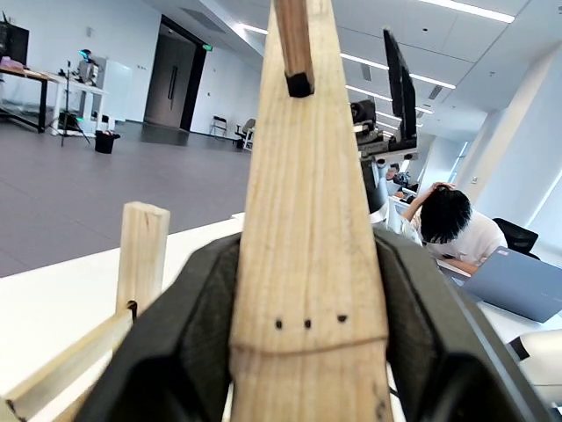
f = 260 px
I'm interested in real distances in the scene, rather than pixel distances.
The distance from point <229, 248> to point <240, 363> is 3.0 centimetres.
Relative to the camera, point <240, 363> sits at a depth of 6.6 centimetres.
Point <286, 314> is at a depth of 7.0 centimetres.
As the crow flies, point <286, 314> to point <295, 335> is 0.6 centimetres.
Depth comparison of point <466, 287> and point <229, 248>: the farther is point <466, 287>.
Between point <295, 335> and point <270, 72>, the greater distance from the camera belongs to point <270, 72>.
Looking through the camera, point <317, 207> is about 8.4 centimetres away.
